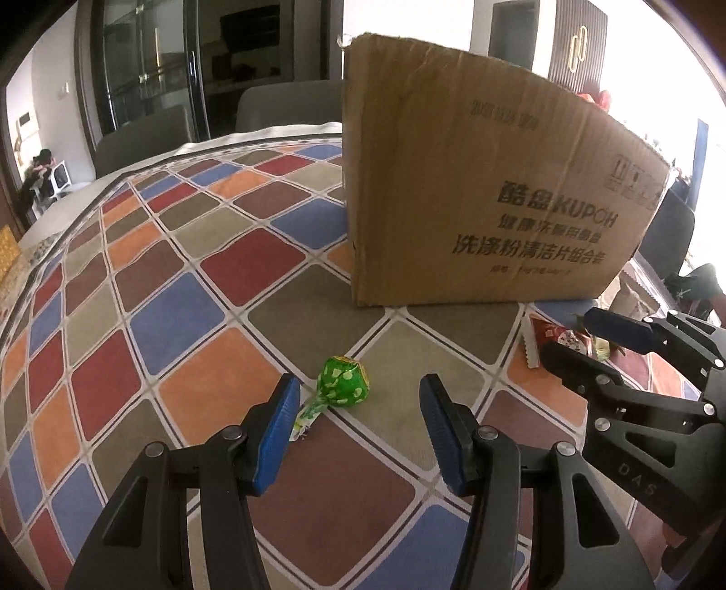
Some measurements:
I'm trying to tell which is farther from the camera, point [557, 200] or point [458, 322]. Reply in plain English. Measured from the camera, the farther of point [557, 200] and point [458, 322] is point [458, 322].
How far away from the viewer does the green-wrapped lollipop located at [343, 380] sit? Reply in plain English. From where the picture was taken, the green-wrapped lollipop located at [343, 380] is about 120 mm away.
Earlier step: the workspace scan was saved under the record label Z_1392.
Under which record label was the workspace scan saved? Z_1392
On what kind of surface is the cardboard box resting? A multicoloured, diamond-patterned tabletop
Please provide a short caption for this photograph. A robotic gripper approaches a small wrapped item on a colourful tiled-pattern table.
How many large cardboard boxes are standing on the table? One
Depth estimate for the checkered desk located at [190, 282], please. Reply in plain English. The distance from the camera to the checkered desk located at [190, 282] comes out to 189 mm.
